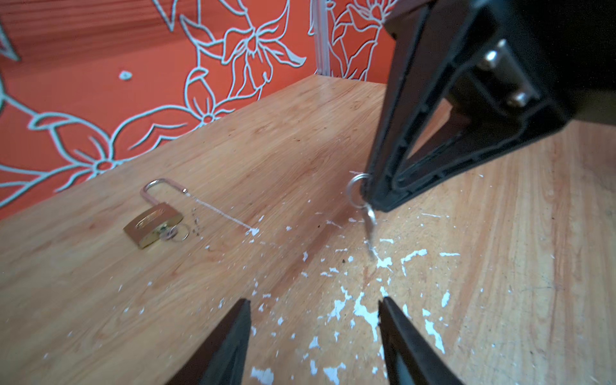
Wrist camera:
measured depth of pixel 410,57	9 centimeters
Distance (pixel 411,87, pixel 166,26)	56 centimeters
pixel 411,87 or pixel 204,249 in front	Pixel 411,87
farther from viewpoint pixel 108,230 vs pixel 200,102	Pixel 200,102
pixel 166,26 vs pixel 251,334 closest	Pixel 251,334
